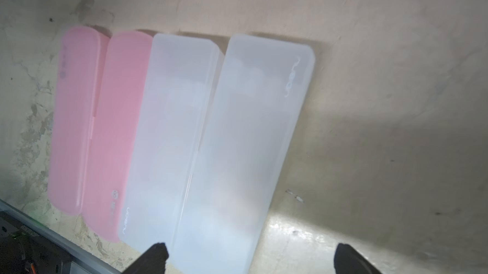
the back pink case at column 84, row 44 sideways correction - Left: 20.2 cm
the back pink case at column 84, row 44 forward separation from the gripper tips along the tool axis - 18.8 cm
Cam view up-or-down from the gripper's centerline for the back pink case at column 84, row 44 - Up
